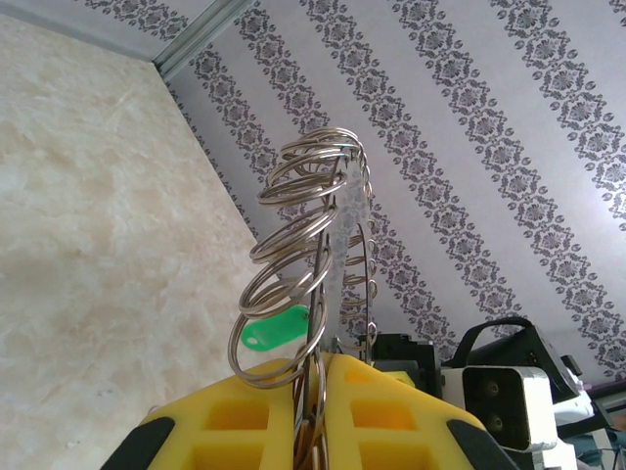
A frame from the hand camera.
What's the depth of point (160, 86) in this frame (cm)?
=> Around 75.8 cm.
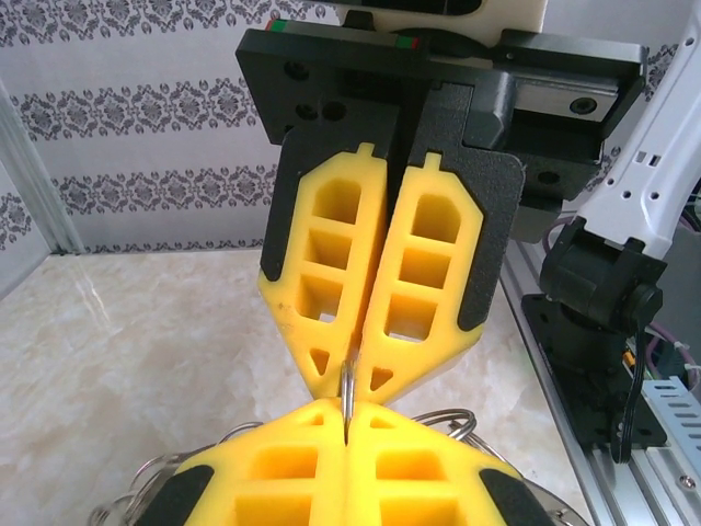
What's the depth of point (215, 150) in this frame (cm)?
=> Around 67.0 cm.
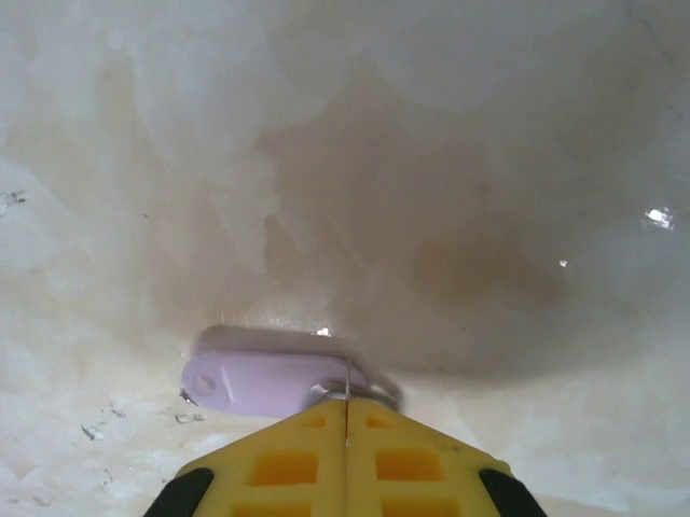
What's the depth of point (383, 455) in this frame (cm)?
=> Around 7.0 cm.
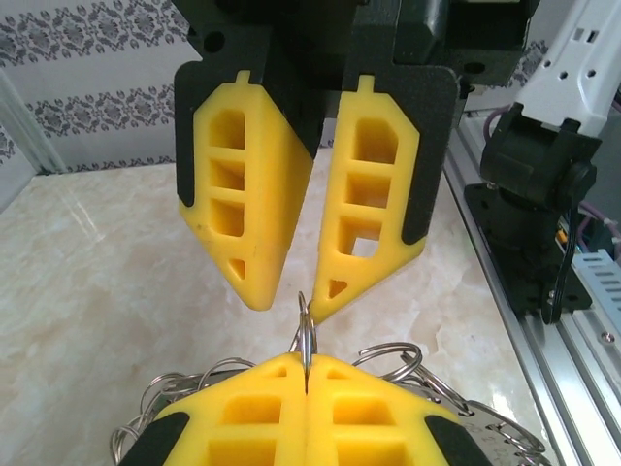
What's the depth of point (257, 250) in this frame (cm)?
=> Around 10.6 cm.
